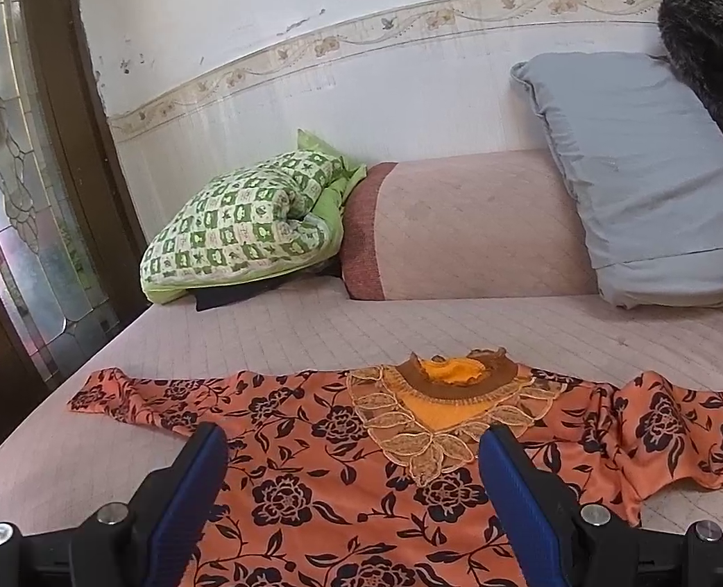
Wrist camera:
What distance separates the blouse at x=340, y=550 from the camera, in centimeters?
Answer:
33.3 centimeters
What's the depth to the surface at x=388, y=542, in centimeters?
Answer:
33.7 centimeters
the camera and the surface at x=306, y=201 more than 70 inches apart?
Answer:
no
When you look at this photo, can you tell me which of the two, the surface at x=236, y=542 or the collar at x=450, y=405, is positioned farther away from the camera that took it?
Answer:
the collar at x=450, y=405
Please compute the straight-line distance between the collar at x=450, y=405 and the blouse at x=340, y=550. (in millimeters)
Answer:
229 millimeters
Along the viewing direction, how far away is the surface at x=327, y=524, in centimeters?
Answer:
36.7 centimeters
